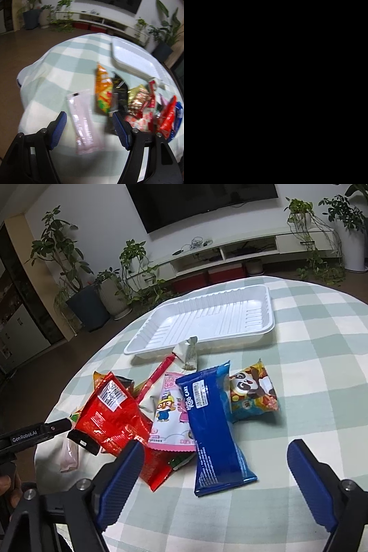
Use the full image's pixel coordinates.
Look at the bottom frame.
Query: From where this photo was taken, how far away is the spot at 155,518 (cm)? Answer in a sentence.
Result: It's about 16.8 centimetres away.
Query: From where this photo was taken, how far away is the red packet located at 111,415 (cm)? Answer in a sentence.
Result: It's about 19.6 centimetres away.
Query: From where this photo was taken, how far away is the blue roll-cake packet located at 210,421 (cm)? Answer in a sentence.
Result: It's about 16.5 centimetres away.
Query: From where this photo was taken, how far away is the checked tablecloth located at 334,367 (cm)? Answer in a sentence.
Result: It's about 21.1 centimetres away.
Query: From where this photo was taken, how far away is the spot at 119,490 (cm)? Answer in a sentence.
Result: It's about 7.7 centimetres away.
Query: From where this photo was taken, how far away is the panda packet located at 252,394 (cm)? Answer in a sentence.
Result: It's about 19.1 centimetres away.
